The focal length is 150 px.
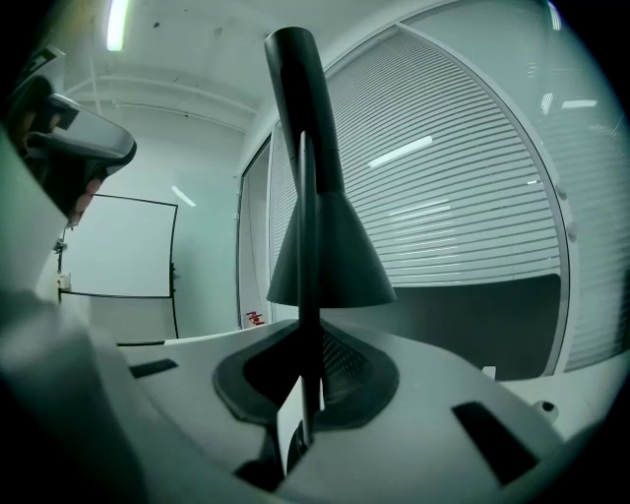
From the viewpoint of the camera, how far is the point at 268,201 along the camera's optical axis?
1005 millimetres

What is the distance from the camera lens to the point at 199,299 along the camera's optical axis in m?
1.297

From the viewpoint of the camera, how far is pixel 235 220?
5.395 ft

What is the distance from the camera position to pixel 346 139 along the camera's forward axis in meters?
0.547

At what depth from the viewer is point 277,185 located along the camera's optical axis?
3.099 feet

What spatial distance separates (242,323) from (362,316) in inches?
62.25

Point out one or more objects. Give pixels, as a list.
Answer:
- shade (330, 251)
- thin stem (307, 326)

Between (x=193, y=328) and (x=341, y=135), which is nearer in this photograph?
(x=341, y=135)

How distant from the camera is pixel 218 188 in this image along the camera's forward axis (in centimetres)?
156.2

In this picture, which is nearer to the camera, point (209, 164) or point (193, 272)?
point (193, 272)

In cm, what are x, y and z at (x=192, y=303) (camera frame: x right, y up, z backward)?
(-130.4, -58.5, -124.8)

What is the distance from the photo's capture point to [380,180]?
0.442 meters

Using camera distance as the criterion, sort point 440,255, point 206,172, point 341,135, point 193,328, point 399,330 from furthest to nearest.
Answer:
point 206,172
point 193,328
point 341,135
point 399,330
point 440,255

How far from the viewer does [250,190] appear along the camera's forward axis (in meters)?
1.891

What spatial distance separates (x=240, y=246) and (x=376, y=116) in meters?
1.706

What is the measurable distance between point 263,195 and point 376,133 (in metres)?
1.931

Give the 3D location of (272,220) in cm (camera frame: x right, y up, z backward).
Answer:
(-29.2, 18.0, -95.3)

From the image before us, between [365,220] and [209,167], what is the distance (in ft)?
6.803
